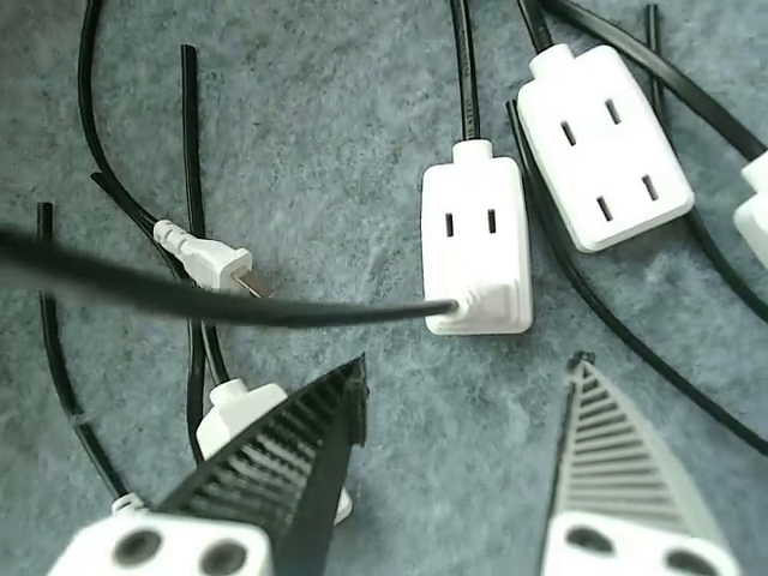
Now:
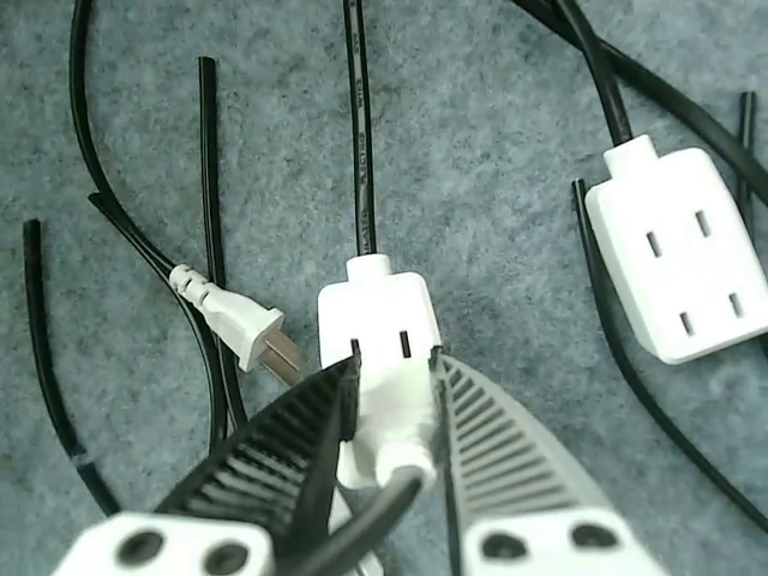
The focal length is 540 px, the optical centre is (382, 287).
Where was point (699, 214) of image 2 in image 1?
[608, 102]
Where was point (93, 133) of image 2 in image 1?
[96, 124]
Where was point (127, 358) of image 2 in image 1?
[122, 319]
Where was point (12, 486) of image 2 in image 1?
[20, 453]
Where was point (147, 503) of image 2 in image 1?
[137, 460]
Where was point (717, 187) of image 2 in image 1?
[624, 78]
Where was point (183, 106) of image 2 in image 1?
[170, 91]
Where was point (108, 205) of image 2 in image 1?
[107, 181]
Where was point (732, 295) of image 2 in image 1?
[645, 178]
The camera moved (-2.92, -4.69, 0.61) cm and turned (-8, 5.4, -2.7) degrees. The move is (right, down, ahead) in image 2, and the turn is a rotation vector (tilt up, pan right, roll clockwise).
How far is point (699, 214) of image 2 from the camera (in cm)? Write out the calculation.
In image 1: (608, 102)
Lens distortion: small
Without the rotation = (608, 102) rotated by (8, -5.4, 2.7) degrees = (572, 32)
Shift in y = 32 - 214 = -182 px
Pixels from centre = 32 - 287 = -255 px
Depth = (focal length · move down - pixels from centre · move ahead) / shift = (540 · (-4.69) - (-255) · 0.61) / (-182) = (-2532.6 - (-155.55)) / (-182) = -2377.05 / (-182) = 13.1 cm
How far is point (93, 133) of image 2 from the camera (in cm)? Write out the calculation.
In image 1: (96, 124)
Lens distortion: small
Without the rotation = (96, 124) rotated by (8, -5.4, 2.7) degrees = (19, 8)
Shift in y = 8 - 133 = -125 px
Pixels from centre = 8 - 287 = -279 px
Depth = (focal length · move down - pixels from centre · move ahead) / shift = (540 · (-4.69) - (-279) · 0.61) / (-125) = (-2532.6 - (-170.19)) / (-125) = -2362.41 / (-125) = 18.9 cm
